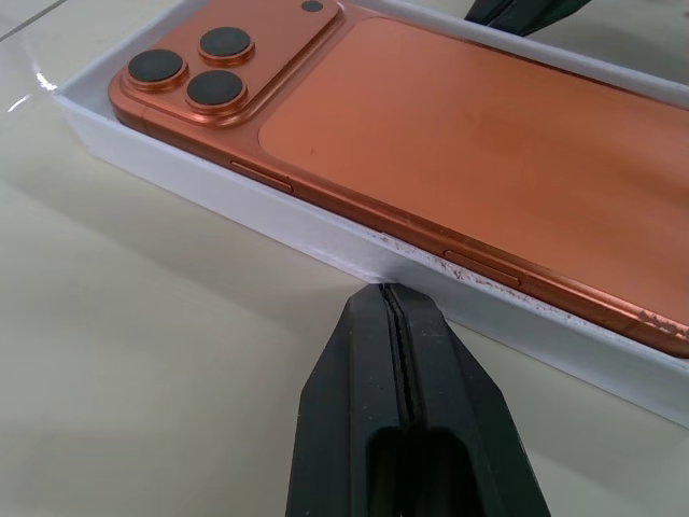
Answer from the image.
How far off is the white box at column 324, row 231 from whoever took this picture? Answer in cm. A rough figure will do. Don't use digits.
nine centimetres
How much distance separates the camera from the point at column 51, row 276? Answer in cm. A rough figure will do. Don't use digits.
ten centimetres
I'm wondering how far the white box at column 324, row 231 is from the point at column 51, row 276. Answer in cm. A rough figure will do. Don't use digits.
seven centimetres
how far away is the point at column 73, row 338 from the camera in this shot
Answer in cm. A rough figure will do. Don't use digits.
nine centimetres
